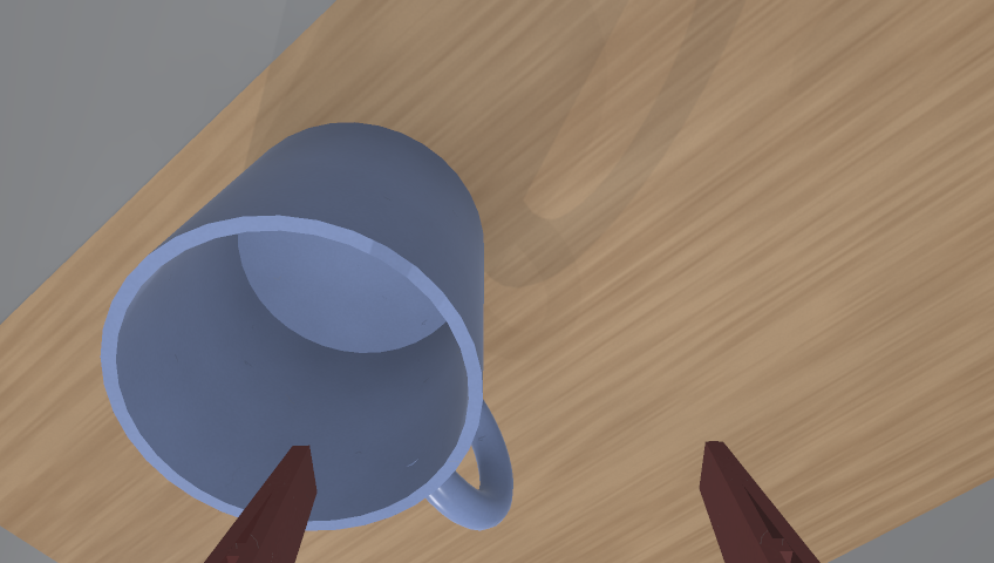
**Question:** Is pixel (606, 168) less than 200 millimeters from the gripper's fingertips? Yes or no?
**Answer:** Yes

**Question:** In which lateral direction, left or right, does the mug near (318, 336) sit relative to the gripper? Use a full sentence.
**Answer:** Compared with the jaws, the mug near (318, 336) is off to the left.

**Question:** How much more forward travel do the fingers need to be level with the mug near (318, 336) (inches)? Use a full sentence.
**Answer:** Counting only the direction the gripper points, the mug near (318, 336) is ahead of the jaw tips by 3.4 inches.

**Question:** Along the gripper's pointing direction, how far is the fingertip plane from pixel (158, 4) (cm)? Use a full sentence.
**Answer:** The fingertips would come level with pixel (158, 4) after a forward move of 8.8 centimeters.

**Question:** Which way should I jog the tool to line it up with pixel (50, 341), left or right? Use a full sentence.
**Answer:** From the hand's current position, pixel (50, 341) is to the left.

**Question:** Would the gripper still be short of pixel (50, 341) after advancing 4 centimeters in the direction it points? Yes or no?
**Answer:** Yes

